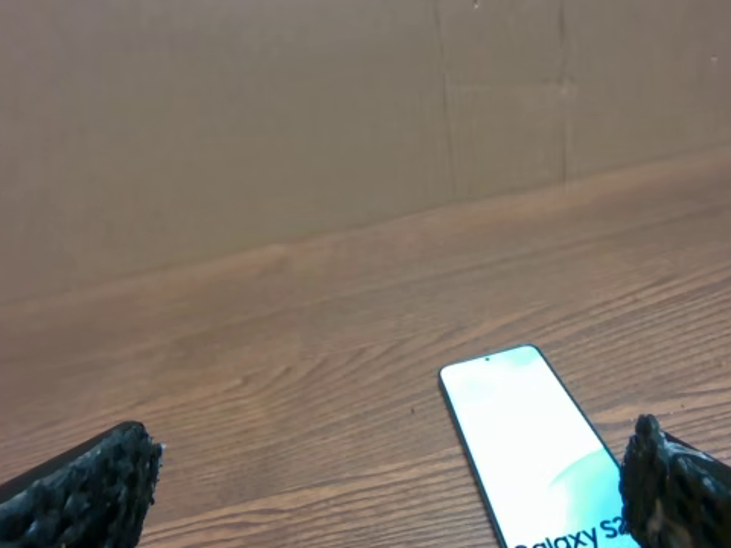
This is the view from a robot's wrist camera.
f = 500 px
On the wrist cam picture, the phone at [541, 458] is away from where the fingers aim, vertically, by 14.3 cm down.
Aligning the TCP with the phone at [541, 458] requires a shift to the right.
The fingertips would draw level with the phone at [541, 458] after a forward move of 13.3 cm.
